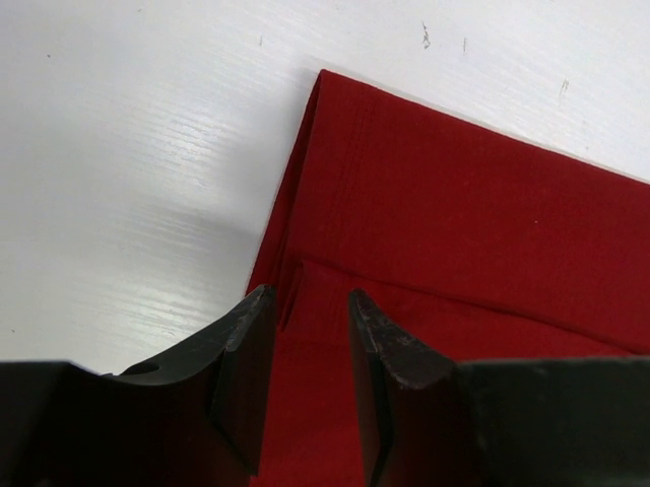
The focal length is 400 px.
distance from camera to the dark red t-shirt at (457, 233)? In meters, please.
0.195
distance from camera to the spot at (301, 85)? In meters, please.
0.174
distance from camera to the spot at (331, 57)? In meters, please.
0.174
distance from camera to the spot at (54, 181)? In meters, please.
0.165
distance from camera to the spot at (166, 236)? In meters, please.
0.177
